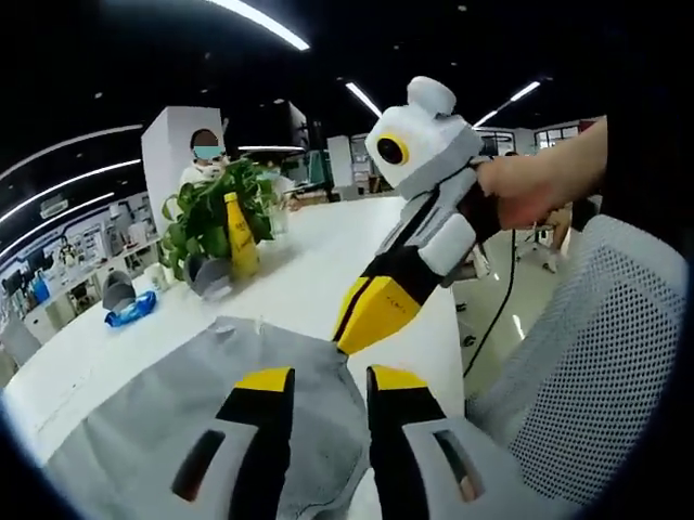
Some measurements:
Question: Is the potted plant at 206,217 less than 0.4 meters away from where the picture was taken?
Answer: No.

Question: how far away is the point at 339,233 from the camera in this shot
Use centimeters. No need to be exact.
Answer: 79

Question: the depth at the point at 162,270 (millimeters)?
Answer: 535

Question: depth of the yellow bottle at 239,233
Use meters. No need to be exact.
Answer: 0.50

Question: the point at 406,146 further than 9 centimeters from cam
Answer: Yes.

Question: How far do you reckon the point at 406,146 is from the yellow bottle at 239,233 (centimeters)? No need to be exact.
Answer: 46

